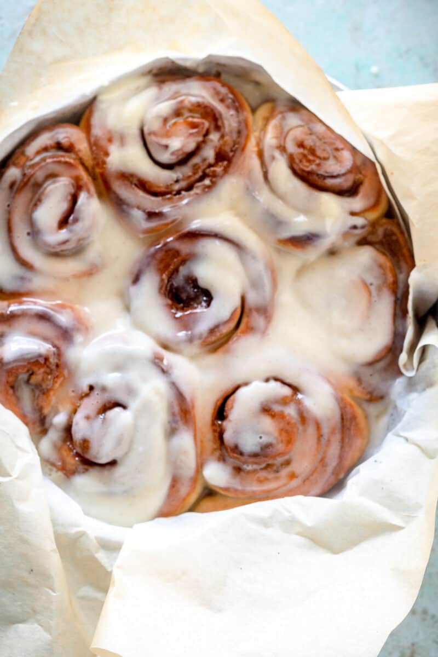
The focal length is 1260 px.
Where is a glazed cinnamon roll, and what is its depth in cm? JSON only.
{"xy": [128, 431], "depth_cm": 63.2}
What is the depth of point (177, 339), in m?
0.64
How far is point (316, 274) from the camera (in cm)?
65.6
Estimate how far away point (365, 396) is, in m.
0.65
